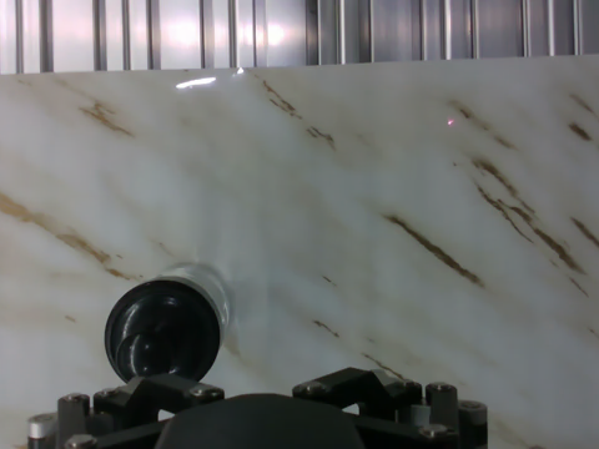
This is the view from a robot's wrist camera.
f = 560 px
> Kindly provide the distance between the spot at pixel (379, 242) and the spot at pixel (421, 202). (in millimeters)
44
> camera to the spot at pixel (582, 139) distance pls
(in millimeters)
444
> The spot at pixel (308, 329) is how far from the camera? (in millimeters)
430
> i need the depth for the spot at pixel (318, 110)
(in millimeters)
429
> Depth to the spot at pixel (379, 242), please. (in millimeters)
433
